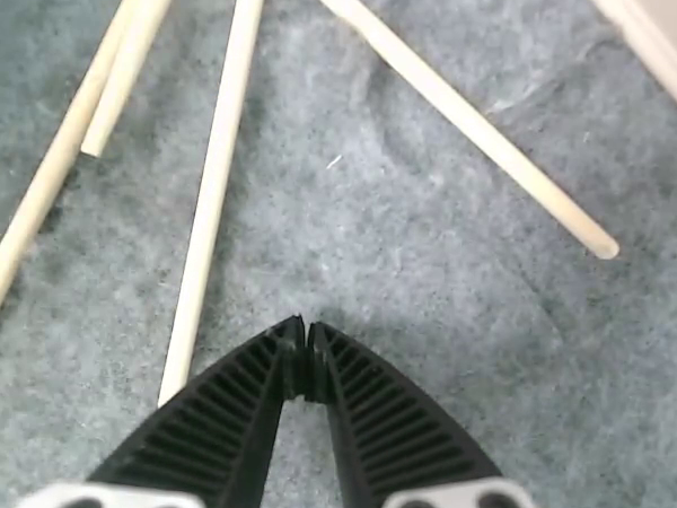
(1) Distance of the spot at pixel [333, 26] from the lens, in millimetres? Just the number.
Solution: 122
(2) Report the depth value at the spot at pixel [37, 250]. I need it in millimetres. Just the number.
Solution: 125
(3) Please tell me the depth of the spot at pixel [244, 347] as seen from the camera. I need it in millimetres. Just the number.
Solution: 111
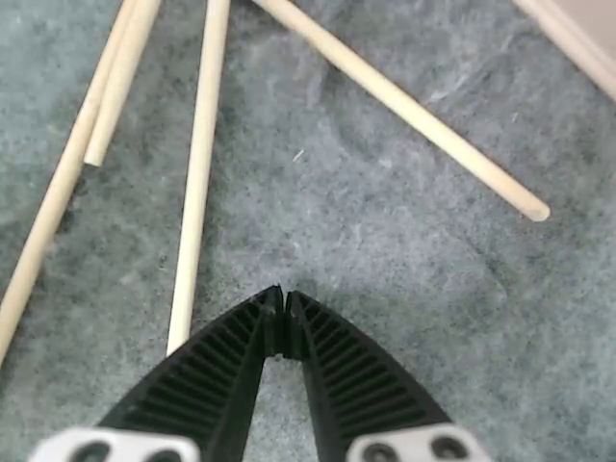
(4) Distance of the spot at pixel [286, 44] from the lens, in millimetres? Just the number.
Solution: 123
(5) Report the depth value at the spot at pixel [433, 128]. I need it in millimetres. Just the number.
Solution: 125
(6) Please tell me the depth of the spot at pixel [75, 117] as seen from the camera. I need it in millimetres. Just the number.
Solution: 124
